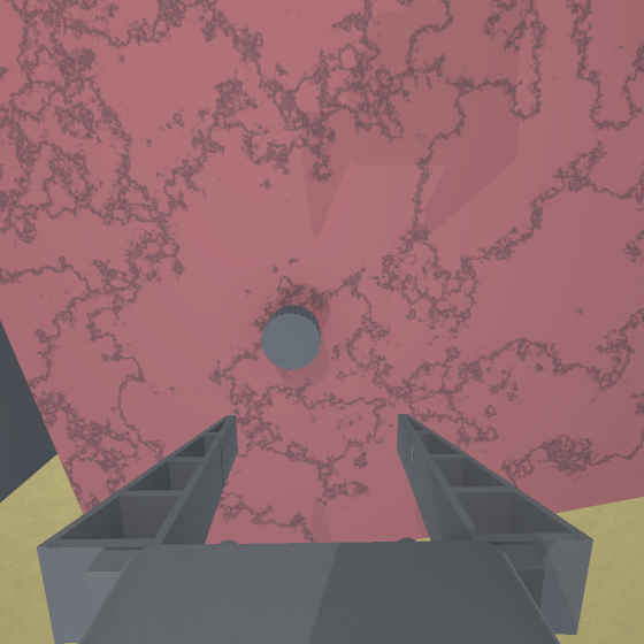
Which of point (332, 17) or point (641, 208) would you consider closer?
point (332, 17)

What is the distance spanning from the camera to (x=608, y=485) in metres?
0.31

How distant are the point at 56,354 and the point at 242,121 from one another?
21.8 cm

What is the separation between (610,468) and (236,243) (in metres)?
0.36

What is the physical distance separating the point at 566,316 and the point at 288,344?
0.21m

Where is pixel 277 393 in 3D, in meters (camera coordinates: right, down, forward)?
(-0.035, 0.057, 0.287)

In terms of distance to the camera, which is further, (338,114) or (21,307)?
(21,307)

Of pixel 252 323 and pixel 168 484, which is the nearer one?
pixel 168 484

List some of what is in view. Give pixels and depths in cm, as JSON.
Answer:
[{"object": "cap", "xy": [291, 337], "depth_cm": 24.6}]

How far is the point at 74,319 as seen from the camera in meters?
0.27

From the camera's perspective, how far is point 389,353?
0.28 m

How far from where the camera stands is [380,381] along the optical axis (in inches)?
11.26

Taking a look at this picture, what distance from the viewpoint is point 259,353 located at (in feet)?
0.91

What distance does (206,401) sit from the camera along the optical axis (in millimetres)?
287

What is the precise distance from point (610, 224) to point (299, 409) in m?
0.27

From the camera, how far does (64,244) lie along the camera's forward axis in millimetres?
256

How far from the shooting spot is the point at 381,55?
234 mm

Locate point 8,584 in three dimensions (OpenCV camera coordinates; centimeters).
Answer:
(-126.4, 106.0, 146.7)
